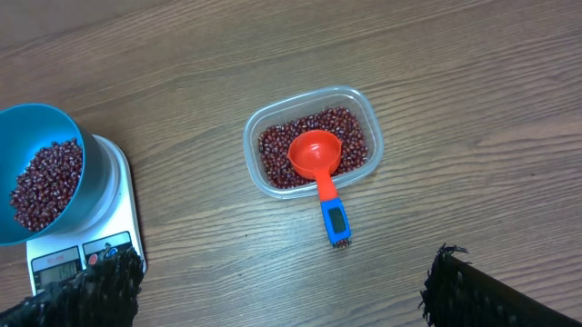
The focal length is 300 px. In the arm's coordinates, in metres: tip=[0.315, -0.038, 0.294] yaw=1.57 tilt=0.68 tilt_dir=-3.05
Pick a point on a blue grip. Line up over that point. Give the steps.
Blue grip: pixel (336, 222)
Spot straight below the gripper: (307, 244)
Offset right in the picture ≈ 0.032 m
Offset up in the picture ≈ 0.024 m
Picture right, in the arm's axes = (cos(yaw), sin(yaw)) = (cos(1.57), sin(1.57)) = (0.001, 1.000)
Picture up, in the arm's axes = (-sin(yaw), cos(yaw)) = (-1.000, 0.001)
Move = offset right × picture right + offset up × picture up = 0.032 × (0.001, 1.000) + 0.024 × (-1.000, 0.001) = (-0.024, 0.032) m
Goal = tip + move = (0.315, -0.038) + (-0.024, 0.032) = (0.291, -0.006) m
Length of the move = √((-0.024)² + 0.032²) = 0.040 m
Lined up to begin with (within 0.02 m)? 0.040 ≥ 0.02, so no
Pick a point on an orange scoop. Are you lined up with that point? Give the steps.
Orange scoop: pixel (314, 154)
Spot straight below the gripper: (307, 244)
Offset right in the picture ≈ 0.011 m
Offset up in the picture ≈ 0.112 m
Picture right, in the arm's axes = (cos(yaw), sin(yaw)) = (cos(1.57), sin(1.57)) = (0.001, 1.000)
Picture up, in the arm's axes = (-sin(yaw), cos(yaw)) = (-1.000, 0.001)
Move = offset right × picture right + offset up × picture up = 0.011 × (0.001, 1.000) + 0.112 × (-1.000, 0.001) = (-0.112, 0.011) m
Goal = tip + move = (0.315, -0.038) + (-0.112, 0.011) = (0.203, -0.027) m
Length of the move = √((-0.112)² + 0.011²) = 0.113 m
Lined up (within 0.02 m)? 0.113 ≥ 0.02, so no
